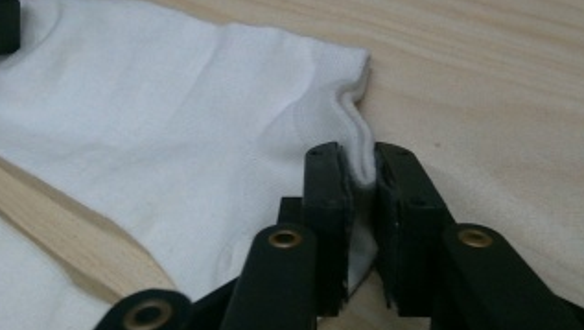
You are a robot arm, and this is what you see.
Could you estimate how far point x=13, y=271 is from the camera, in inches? The camera is 5.0 inches from point x=13, y=271.
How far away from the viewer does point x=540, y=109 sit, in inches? Depth: 4.5 inches.
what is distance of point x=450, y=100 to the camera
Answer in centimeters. It's about 12.1 centimeters away.
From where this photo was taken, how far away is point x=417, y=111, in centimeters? Close to 12.2 centimeters.
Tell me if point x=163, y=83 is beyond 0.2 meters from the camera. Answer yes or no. No.
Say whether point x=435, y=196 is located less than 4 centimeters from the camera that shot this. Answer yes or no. No.
